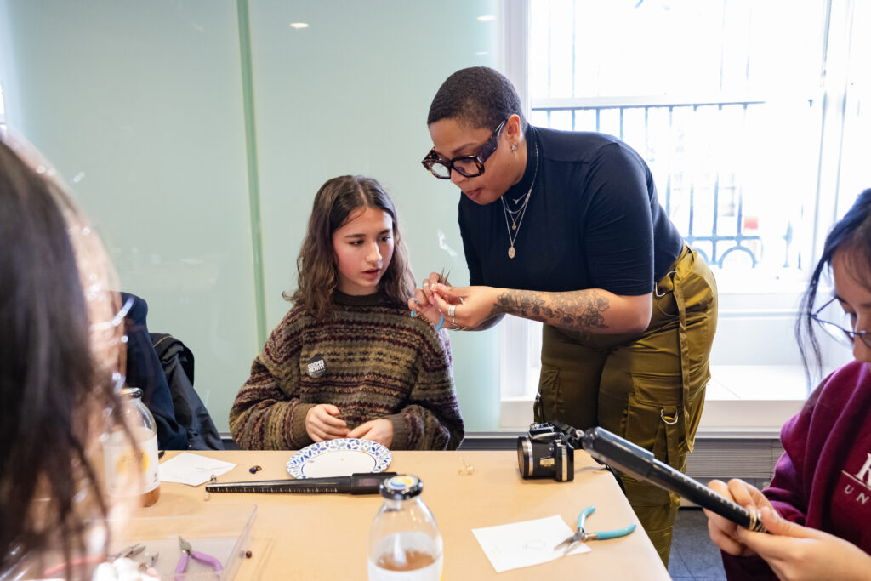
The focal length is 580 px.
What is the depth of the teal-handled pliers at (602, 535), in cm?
93.5
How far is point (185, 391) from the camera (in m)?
1.73
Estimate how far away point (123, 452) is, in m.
1.04
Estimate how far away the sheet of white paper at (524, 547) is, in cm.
93.5
